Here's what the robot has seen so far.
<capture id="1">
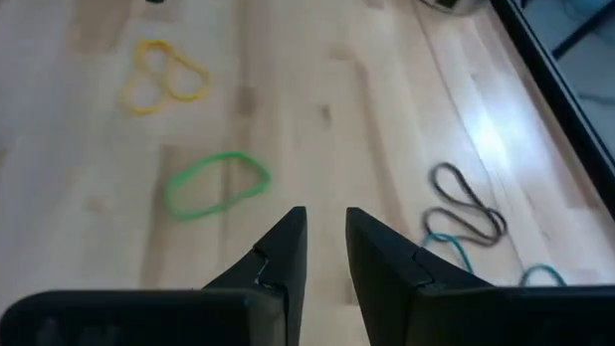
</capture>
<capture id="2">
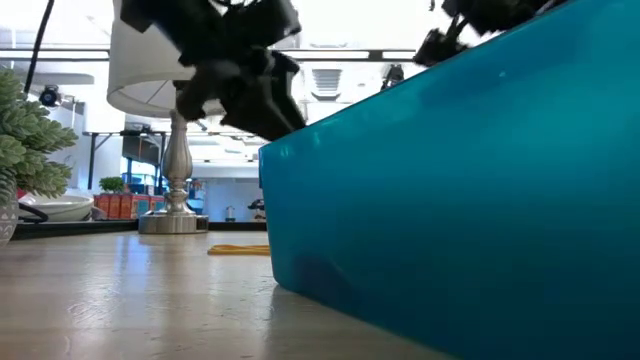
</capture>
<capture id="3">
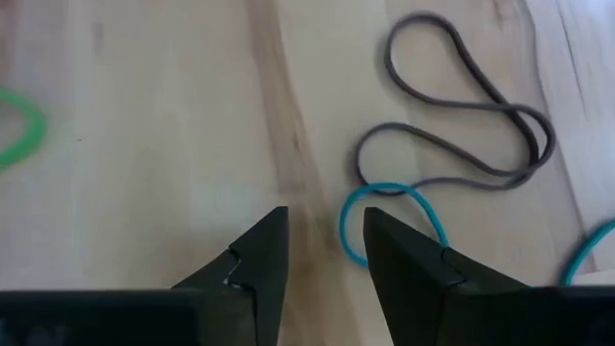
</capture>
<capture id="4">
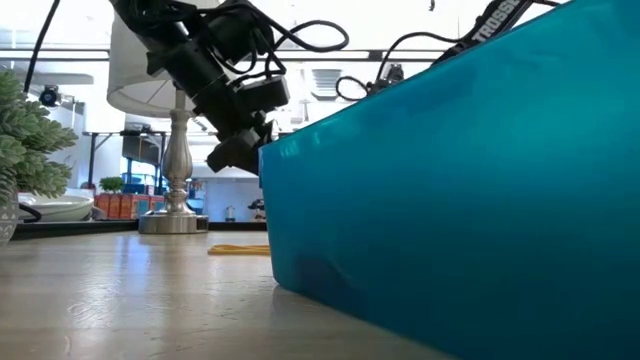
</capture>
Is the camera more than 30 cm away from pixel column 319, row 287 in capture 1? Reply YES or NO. NO
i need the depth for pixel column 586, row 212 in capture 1 Roughly 30.6 cm
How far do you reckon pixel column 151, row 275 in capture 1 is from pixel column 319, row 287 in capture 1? Roughly 10.1 cm
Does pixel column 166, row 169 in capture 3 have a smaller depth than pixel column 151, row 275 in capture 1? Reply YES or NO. YES
